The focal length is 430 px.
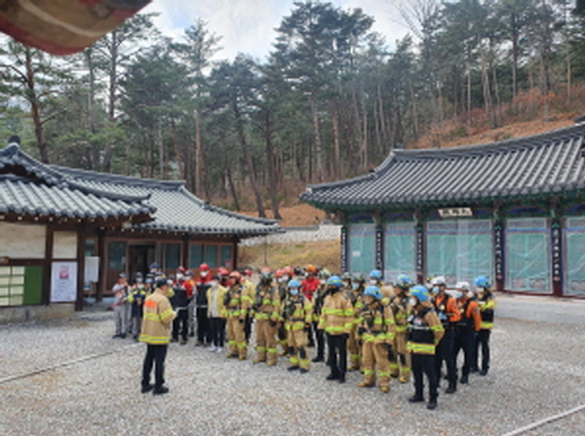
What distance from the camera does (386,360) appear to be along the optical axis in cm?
776

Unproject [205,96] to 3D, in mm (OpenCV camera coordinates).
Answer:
(-7878, -11003, 38688)

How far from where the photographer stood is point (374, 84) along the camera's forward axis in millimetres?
48375

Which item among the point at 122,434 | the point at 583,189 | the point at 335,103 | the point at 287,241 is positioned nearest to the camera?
the point at 122,434

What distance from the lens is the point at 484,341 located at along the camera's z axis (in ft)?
29.1

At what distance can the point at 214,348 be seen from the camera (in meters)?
10.8

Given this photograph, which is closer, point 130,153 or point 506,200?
point 506,200

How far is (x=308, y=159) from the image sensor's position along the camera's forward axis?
59.5 meters

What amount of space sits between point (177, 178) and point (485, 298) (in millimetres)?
50914

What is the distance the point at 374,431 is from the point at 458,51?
4858 centimetres

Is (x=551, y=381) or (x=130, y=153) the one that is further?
(x=130, y=153)

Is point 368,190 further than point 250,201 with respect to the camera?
No

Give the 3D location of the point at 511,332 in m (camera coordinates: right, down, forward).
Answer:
(6.75, 3.52, 13.22)

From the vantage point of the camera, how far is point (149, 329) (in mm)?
7551

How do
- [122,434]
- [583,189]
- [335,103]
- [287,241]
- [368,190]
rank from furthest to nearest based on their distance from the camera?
[335,103] > [287,241] > [368,190] > [583,189] > [122,434]

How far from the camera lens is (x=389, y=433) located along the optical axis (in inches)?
231

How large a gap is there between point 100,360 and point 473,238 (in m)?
14.0

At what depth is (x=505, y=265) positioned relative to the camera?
16484mm

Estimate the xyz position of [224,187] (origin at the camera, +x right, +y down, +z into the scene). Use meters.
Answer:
(-9.58, -4.27, 60.56)

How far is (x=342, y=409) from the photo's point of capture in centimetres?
682

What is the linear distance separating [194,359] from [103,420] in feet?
12.1

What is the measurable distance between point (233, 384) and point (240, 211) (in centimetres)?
4191

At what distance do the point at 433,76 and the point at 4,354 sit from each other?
51478 millimetres
